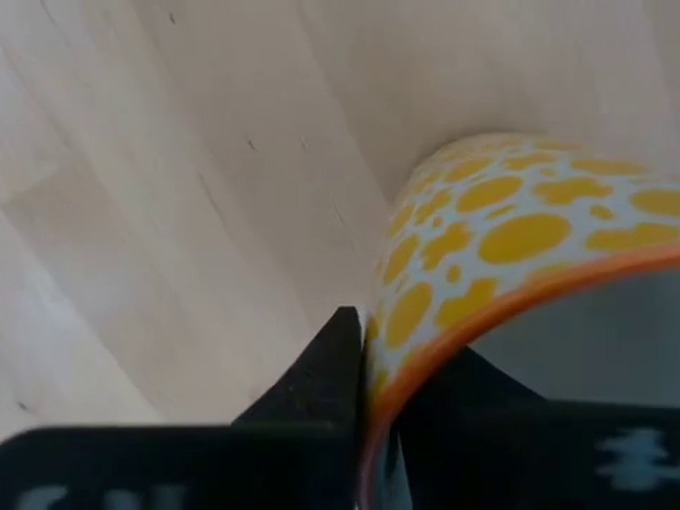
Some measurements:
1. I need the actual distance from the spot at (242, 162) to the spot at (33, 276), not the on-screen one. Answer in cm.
10.9 centimetres
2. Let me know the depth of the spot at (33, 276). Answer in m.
0.191 metres
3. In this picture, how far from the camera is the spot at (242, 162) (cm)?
16.3 centimetres
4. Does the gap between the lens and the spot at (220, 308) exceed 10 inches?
no
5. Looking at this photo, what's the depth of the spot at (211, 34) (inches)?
5.8 inches
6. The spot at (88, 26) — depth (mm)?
149 millimetres
